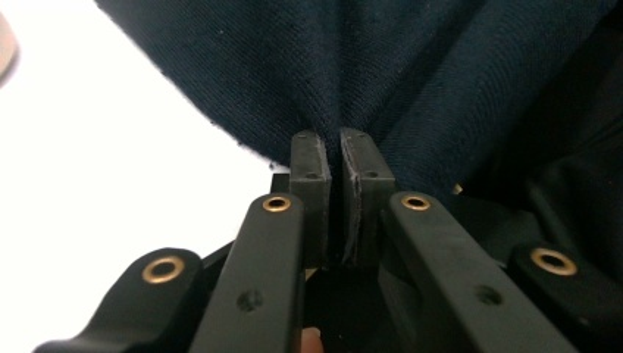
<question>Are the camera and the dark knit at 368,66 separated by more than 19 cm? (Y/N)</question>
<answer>N</answer>
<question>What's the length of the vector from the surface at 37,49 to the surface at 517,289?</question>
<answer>18.7 cm</answer>
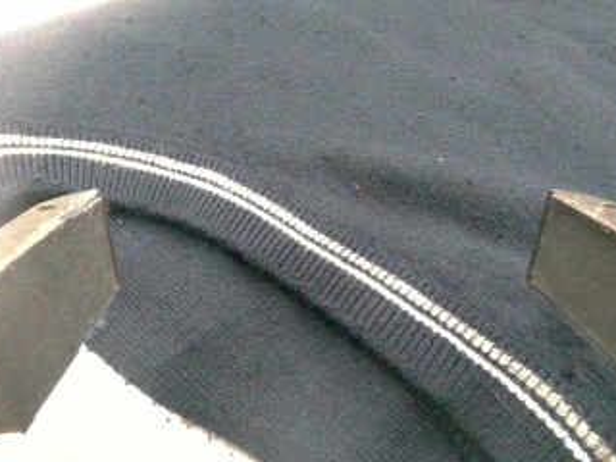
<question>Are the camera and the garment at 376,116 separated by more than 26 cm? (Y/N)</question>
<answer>N</answer>
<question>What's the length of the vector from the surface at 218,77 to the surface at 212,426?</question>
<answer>15.0 cm</answer>
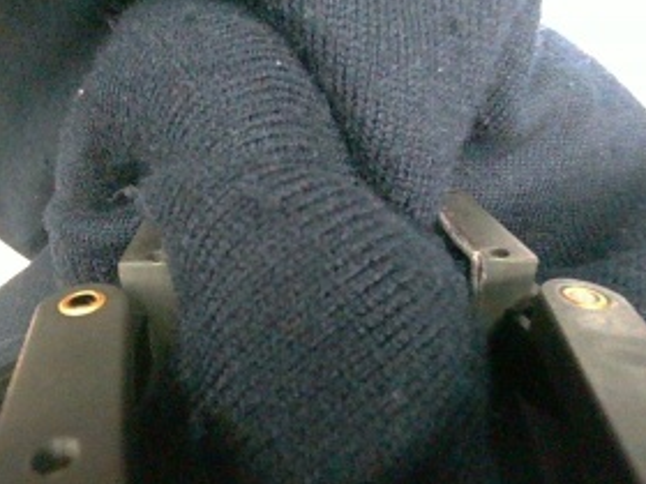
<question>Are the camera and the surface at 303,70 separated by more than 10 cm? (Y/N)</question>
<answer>N</answer>
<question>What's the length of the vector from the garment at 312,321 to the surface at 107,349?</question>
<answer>2.7 cm</answer>
